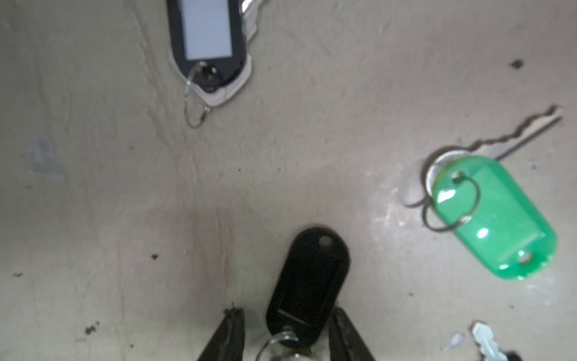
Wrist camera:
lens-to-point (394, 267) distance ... 85mm
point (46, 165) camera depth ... 85mm
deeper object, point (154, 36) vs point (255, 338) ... point (255, 338)
